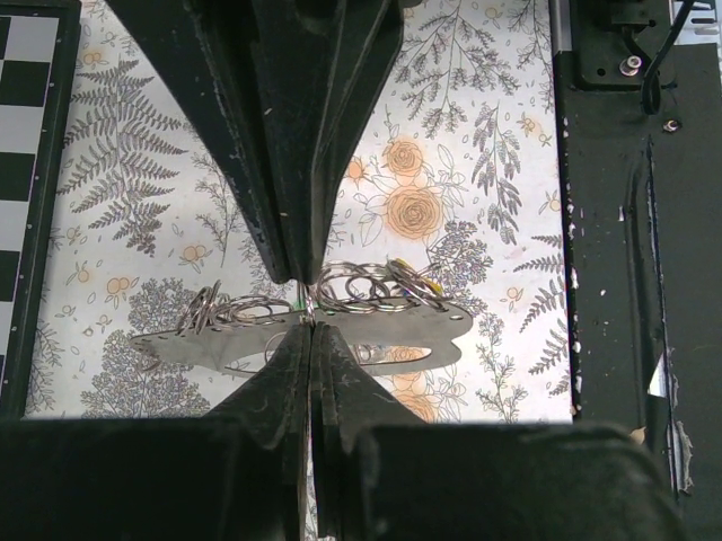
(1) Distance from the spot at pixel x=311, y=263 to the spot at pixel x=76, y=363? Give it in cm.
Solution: Roughly 27.9 cm.
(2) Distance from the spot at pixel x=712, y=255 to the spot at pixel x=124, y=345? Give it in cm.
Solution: Roughly 42.3 cm.
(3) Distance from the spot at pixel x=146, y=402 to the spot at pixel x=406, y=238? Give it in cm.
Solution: Roughly 21.8 cm.
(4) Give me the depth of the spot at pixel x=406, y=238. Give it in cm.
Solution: About 35.5 cm from the camera.
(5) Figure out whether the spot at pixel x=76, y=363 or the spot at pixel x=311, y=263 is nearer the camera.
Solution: Should be the spot at pixel x=311, y=263.
